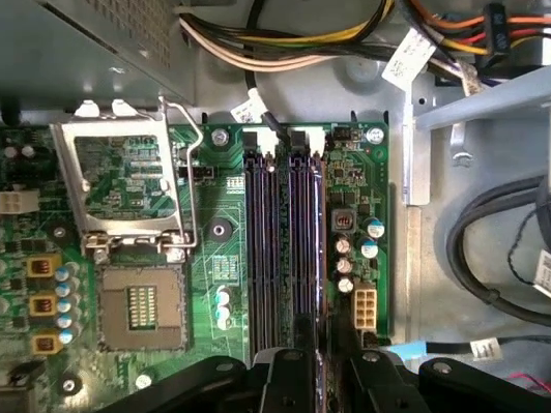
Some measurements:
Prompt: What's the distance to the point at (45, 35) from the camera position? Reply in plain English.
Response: Looking through the camera, the point at (45, 35) is about 91 millimetres away.

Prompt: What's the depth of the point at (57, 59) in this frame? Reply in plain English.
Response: Seen from the camera, the point at (57, 59) lies at a depth of 110 millimetres.

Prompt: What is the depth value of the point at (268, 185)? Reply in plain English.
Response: Along the camera's viewing axis, the point at (268, 185) is 185 millimetres out.

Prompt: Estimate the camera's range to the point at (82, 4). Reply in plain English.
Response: The photo places the point at (82, 4) at a depth of 90 millimetres.

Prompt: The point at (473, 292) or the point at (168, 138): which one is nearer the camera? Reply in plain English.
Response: In this photo, of the point at (473, 292) and the point at (168, 138), the one closer to the camera is the point at (168, 138).

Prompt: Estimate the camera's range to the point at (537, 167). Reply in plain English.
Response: The distance between the lens and the point at (537, 167) is 200 millimetres.

